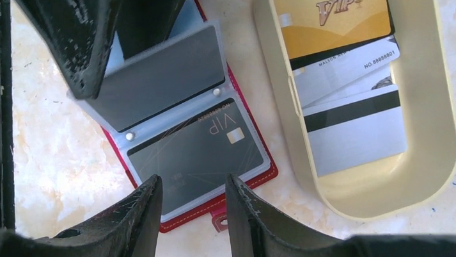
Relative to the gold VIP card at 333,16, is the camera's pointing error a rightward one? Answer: no
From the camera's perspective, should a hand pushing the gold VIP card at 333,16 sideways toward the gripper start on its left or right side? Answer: right
